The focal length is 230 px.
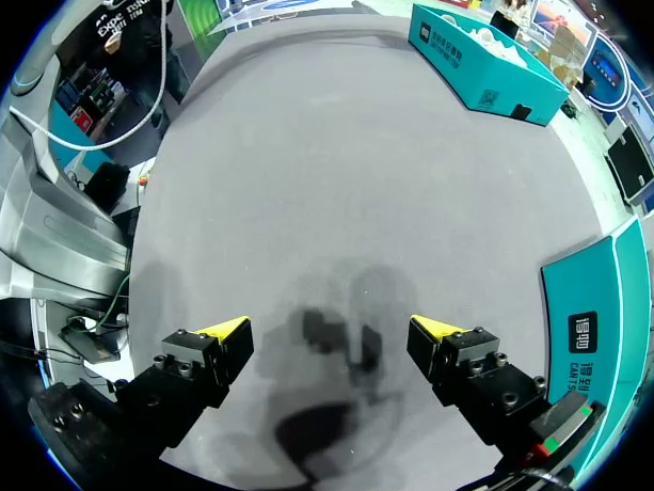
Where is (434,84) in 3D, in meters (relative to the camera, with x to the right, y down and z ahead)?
(0.226, -0.335, 0.346)

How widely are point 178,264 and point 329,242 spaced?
0.678ft

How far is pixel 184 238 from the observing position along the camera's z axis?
0.272 m

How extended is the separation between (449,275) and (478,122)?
312 millimetres

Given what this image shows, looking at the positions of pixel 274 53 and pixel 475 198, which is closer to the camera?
pixel 475 198

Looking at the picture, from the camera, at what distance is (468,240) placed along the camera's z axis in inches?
9.66

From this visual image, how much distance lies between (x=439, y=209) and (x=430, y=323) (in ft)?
0.679

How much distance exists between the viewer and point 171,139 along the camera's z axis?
1.129 ft

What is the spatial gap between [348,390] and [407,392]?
65 millimetres

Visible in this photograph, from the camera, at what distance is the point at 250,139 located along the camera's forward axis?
1.041 ft

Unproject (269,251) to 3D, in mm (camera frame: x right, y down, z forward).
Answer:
(-67, 7, 258)

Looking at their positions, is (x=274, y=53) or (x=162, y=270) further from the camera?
(x=274, y=53)

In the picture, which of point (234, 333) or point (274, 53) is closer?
point (234, 333)

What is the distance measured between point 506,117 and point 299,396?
616 mm

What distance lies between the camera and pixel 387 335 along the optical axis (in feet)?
0.725

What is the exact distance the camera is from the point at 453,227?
252 mm

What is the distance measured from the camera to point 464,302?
0.223 metres

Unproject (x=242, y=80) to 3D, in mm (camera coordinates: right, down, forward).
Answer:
(-193, -370, 385)

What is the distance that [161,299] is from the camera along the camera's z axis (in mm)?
246

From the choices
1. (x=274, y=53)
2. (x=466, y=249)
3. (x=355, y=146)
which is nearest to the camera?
(x=466, y=249)

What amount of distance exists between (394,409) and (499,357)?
0.192 m

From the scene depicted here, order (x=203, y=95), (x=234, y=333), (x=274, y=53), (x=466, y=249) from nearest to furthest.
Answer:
(x=234, y=333)
(x=466, y=249)
(x=203, y=95)
(x=274, y=53)

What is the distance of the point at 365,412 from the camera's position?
19.5 cm
